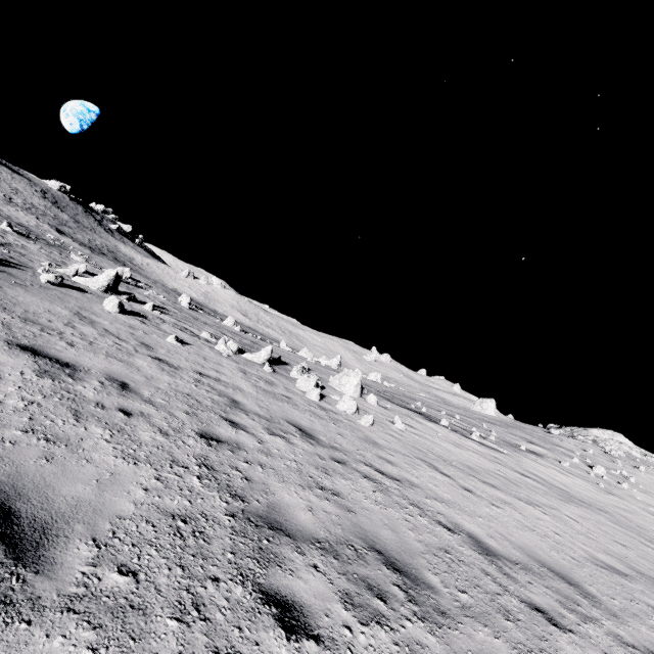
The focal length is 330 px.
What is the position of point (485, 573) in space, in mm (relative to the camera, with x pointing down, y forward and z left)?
(3827, 5070, -2464)

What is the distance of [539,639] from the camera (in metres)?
4.07

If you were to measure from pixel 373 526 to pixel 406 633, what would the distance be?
175 centimetres

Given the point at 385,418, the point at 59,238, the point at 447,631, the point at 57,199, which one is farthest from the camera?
the point at 57,199

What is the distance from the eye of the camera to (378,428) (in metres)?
11.4

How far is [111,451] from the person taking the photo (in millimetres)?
4191

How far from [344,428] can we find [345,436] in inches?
30.5

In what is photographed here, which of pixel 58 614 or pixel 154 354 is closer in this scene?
pixel 58 614

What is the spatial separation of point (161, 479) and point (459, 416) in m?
22.3

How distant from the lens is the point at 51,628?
2115mm

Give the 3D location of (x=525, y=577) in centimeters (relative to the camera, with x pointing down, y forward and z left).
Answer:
(419, 546, -332)

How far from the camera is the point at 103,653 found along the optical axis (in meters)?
2.11

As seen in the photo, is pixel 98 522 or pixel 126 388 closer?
pixel 98 522

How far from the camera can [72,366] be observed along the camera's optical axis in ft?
20.5

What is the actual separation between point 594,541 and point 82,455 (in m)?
12.2

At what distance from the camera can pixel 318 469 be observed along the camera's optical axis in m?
6.25

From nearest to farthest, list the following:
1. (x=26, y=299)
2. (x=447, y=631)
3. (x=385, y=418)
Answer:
(x=447, y=631) < (x=26, y=299) < (x=385, y=418)

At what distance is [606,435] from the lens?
117 feet

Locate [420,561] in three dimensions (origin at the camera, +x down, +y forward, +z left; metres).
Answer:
(3.34, 4.66, -1.33)

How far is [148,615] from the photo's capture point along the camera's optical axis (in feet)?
8.03

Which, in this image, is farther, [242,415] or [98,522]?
[242,415]

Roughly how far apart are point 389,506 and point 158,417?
4.41 metres

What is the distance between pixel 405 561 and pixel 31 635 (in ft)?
13.3
